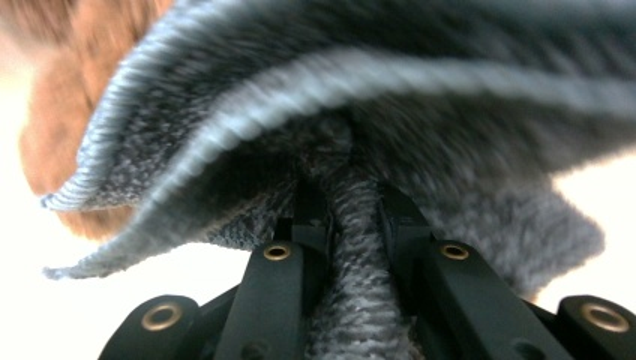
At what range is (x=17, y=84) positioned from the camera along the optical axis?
0.569ft
